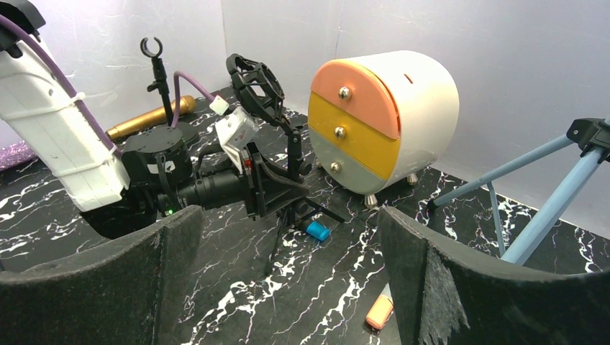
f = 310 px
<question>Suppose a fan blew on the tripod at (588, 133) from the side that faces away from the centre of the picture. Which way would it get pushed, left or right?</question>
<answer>left</answer>
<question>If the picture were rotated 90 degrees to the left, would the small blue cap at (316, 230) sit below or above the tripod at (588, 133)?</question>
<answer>below</answer>
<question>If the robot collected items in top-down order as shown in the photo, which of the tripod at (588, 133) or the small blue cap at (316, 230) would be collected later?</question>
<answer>the small blue cap</answer>
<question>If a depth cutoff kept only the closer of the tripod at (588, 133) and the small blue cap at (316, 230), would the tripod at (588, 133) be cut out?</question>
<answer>no</answer>
